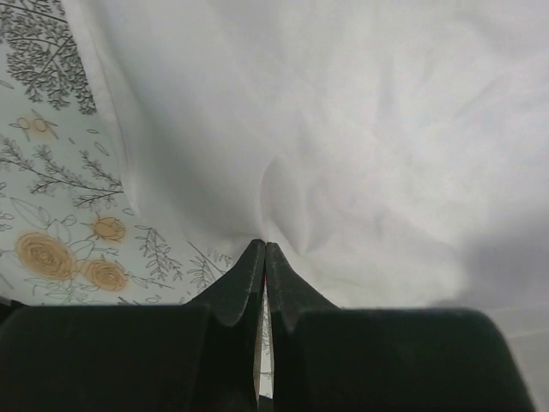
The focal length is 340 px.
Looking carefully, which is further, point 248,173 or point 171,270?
point 171,270

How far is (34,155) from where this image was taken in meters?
0.183

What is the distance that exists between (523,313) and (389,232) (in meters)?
0.107

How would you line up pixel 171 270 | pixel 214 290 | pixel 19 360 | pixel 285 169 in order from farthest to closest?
pixel 171 270, pixel 285 169, pixel 214 290, pixel 19 360

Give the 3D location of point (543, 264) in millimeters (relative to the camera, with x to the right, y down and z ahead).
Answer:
(154, 31, 186)

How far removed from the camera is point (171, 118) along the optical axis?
163mm

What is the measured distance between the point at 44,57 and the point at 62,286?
0.151m

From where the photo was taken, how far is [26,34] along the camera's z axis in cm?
15.3

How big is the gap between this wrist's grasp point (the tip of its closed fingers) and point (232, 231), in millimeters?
48

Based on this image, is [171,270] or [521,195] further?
[171,270]

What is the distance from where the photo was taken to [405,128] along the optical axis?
0.159 m

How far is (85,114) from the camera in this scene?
0.169 m

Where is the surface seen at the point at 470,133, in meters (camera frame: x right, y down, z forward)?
(0.096, -0.036, 0.157)

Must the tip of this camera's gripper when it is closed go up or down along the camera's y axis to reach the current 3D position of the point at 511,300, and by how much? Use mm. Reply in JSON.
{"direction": "down", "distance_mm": 38}

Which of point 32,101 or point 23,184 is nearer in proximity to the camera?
point 32,101

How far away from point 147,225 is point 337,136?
4.72 inches

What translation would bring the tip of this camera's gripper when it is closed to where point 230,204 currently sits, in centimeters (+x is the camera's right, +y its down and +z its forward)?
(-1.9, -2.0, 3.4)

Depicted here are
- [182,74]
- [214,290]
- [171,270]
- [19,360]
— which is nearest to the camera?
[19,360]

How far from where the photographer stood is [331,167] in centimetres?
17.2

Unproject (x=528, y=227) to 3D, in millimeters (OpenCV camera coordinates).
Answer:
(138, 9, 176)

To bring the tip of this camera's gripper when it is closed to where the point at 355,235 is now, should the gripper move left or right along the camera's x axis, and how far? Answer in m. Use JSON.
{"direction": "right", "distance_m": 0.051}

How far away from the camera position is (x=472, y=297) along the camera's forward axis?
205 mm

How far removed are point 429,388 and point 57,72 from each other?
0.633ft

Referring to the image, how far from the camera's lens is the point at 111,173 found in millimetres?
185

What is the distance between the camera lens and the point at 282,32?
141 millimetres

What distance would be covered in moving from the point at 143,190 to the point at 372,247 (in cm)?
13.4

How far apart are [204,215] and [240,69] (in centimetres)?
8.1
